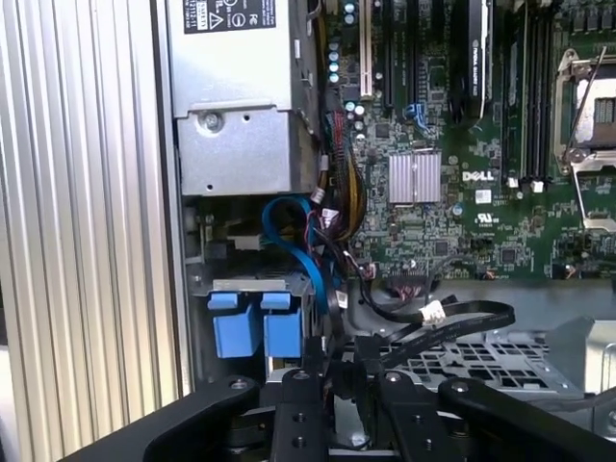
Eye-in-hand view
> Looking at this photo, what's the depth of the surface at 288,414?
0.090 metres or so.
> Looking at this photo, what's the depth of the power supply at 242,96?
0.202 metres or so.
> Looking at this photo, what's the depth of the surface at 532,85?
0.304 metres or so.
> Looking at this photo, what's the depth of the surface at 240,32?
0.198 metres or so.
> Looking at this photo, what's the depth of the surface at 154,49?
0.202 metres or so.
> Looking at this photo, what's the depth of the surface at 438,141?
0.330 metres or so.
